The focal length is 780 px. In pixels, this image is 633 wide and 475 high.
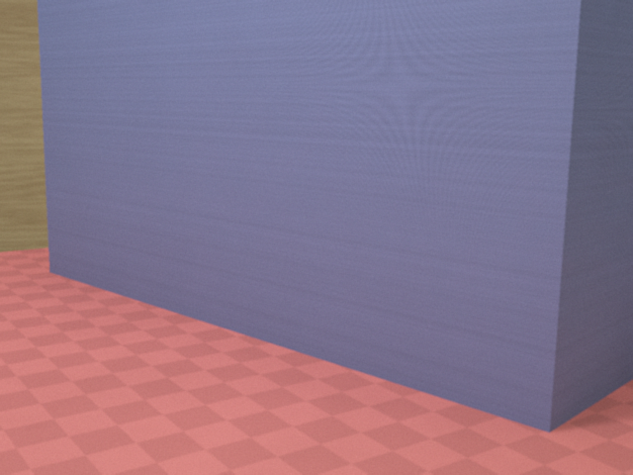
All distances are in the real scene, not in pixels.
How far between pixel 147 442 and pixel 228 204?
0.542 feet

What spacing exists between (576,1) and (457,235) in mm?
103

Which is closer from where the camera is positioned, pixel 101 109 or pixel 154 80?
pixel 154 80

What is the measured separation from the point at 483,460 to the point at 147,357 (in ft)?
0.600

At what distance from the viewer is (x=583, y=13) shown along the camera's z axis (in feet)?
0.931

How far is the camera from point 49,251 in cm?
57.4

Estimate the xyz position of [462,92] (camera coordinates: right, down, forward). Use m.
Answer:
(0.060, -0.060, 0.319)

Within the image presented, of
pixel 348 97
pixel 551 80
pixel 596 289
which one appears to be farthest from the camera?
pixel 348 97

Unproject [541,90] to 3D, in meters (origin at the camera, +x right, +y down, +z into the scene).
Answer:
(0.086, -0.056, 0.296)

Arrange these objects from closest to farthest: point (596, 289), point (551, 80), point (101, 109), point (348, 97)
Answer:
point (551, 80)
point (596, 289)
point (348, 97)
point (101, 109)

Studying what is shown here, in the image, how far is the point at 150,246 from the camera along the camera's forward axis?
485mm

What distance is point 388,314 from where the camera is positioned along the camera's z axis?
1.182ft

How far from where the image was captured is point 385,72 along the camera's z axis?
345mm

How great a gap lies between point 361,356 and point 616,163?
0.477ft

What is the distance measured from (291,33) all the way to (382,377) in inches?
6.81

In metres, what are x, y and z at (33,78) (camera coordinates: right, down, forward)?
(-1.022, -0.572, 2.795)

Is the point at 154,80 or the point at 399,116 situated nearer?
the point at 399,116

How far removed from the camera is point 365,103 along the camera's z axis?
355mm

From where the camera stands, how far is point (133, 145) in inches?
19.10

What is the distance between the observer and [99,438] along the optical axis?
298 millimetres

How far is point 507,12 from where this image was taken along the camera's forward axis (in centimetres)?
30.1
